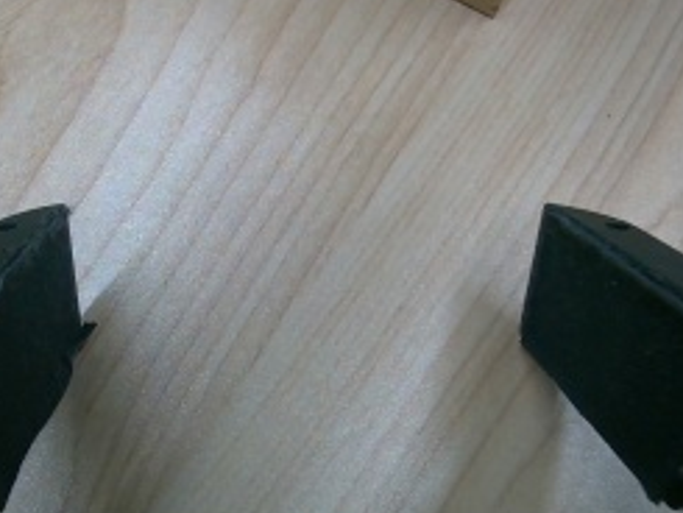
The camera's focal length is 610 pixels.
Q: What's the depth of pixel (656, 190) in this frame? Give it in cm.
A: 12.3
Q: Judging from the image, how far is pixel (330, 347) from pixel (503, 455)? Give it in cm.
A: 3.1
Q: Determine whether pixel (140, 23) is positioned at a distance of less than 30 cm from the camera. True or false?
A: True.
